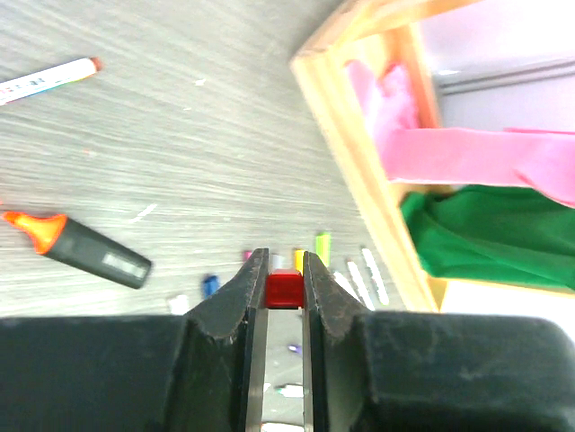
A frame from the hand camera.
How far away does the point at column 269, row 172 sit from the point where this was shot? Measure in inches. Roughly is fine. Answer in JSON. {"result_in": 15}
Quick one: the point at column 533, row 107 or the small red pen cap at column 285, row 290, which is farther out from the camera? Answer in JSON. {"result": "point at column 533, row 107"}
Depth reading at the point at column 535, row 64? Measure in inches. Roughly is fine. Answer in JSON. {"result_in": 28}
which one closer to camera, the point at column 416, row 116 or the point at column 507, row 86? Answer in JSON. {"result": "point at column 416, row 116"}
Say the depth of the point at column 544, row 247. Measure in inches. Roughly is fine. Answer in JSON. {"result_in": 20}
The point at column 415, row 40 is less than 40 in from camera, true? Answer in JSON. {"result": true}
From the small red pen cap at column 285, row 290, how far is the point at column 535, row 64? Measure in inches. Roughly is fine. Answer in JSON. {"result_in": 33}
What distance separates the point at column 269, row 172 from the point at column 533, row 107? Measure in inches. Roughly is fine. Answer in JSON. {"result_in": 26}
